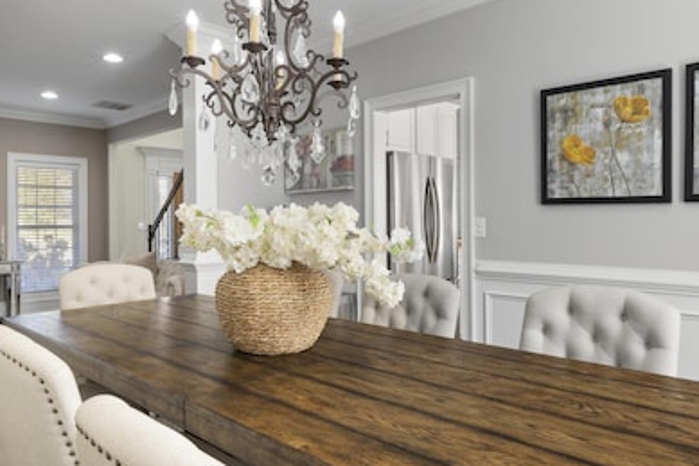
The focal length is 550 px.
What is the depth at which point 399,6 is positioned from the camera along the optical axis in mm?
3507

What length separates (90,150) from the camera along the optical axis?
24.3ft

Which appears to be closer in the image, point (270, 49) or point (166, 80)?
point (270, 49)

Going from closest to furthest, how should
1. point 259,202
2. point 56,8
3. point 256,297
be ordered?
1. point 256,297
2. point 56,8
3. point 259,202

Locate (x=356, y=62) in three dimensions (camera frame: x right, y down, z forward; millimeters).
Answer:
(53, -1270, 4034)

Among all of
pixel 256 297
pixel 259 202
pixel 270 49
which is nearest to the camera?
pixel 256 297

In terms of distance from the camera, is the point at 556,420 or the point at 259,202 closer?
the point at 556,420

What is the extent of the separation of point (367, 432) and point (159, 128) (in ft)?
19.9

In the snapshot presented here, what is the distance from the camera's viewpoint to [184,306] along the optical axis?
8.15 feet

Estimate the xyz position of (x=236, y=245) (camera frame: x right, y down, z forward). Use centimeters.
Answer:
(-31, 3, 150)

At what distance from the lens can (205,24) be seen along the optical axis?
3748mm

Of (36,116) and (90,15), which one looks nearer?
(90,15)

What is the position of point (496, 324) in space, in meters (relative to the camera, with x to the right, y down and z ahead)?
(0.86, 0.53, 3.22)

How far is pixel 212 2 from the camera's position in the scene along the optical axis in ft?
11.2

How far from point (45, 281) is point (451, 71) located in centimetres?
610

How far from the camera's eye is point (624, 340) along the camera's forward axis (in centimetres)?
168

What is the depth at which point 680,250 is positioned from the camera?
2.55m

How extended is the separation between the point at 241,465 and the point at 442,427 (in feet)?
2.79

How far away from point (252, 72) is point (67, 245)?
6181mm

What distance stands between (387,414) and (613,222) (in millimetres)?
2099

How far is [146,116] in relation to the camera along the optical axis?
662 centimetres

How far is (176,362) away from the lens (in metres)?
1.54

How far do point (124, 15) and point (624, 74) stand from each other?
3.12 m
